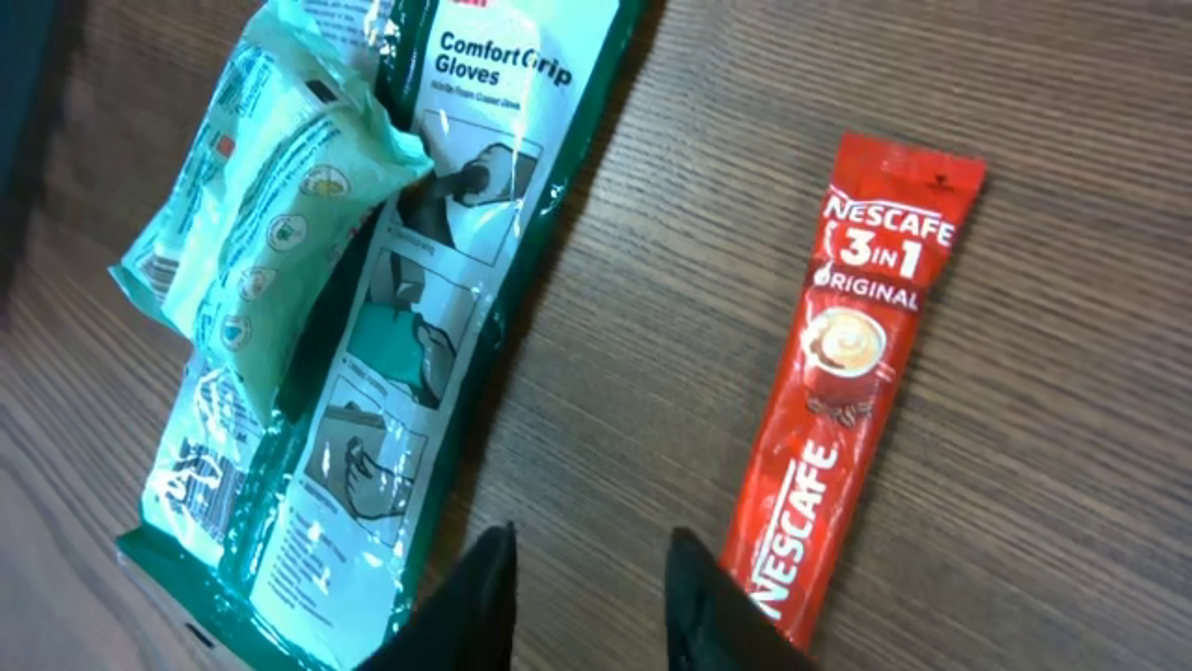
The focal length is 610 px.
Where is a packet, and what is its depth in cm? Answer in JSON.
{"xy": [904, 189], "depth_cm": 14.6}
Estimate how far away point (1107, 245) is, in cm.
13.7
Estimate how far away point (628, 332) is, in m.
0.18
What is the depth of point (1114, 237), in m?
0.14
